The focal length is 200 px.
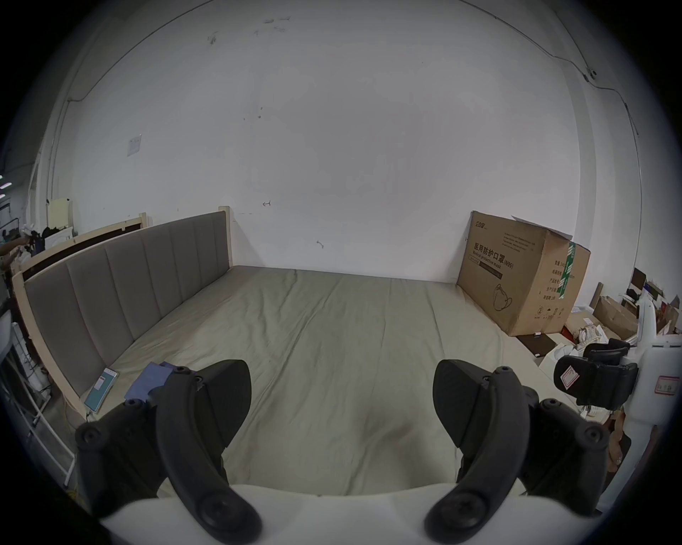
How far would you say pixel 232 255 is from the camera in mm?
1198

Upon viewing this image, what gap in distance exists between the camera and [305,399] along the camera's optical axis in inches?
16.28

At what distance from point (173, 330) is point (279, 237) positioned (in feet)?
2.554

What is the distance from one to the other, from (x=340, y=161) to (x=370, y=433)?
1.163m

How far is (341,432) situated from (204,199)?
1408 mm

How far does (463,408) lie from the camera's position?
0.064 m

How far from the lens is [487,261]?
3.030ft

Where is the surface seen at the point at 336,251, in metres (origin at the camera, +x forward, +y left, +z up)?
(1.186, 0.030, 0.129)

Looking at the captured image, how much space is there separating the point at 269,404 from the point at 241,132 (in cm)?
133.5

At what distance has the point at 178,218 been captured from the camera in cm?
110.0

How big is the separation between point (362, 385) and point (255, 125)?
1.359m

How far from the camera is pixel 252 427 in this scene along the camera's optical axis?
1.045 feet

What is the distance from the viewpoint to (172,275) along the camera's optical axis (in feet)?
2.136

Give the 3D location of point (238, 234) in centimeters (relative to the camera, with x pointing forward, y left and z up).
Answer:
(115.0, 64.7, 24.6)

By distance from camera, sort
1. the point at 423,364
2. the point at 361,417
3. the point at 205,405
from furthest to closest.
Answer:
the point at 423,364
the point at 361,417
the point at 205,405

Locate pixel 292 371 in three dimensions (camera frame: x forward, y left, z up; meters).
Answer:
(0.492, 0.131, -0.264)

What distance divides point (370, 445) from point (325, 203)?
1.086 metres

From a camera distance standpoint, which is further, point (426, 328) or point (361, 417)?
point (426, 328)

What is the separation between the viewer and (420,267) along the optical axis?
121.2 cm

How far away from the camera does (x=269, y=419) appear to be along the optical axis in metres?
0.347

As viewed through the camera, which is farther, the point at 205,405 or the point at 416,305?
the point at 416,305

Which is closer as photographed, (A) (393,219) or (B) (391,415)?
(B) (391,415)

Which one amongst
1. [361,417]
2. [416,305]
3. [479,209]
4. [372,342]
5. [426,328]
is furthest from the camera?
[479,209]
